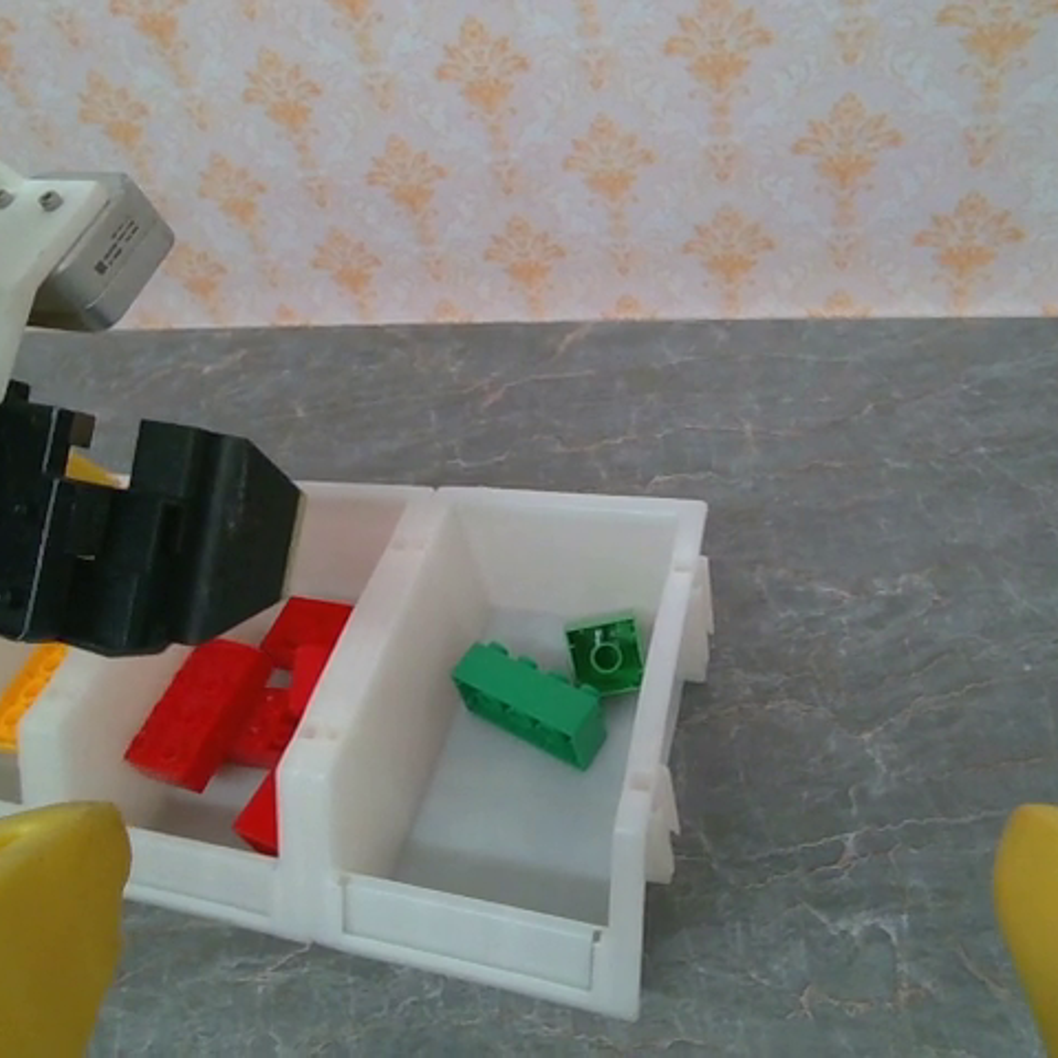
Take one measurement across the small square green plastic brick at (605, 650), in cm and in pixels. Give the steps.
Actual size ≈ 3.3 cm
Endpoints: (599, 617), (614, 692)
Size in the image = √((614 − 599)² + (692 − 617)²) = 76 px
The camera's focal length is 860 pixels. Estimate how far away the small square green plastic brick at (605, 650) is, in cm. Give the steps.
Distance = focal length × actual size / size in the image = 860 × 3.3 / 76 = 37.3 cm
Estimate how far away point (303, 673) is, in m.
0.364
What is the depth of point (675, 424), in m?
0.503
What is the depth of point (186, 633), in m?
0.236
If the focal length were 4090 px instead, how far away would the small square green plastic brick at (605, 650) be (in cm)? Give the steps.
Distance = focal length × actual size / size in the image = 4090 × 3.3 / 76 = 177.6 cm
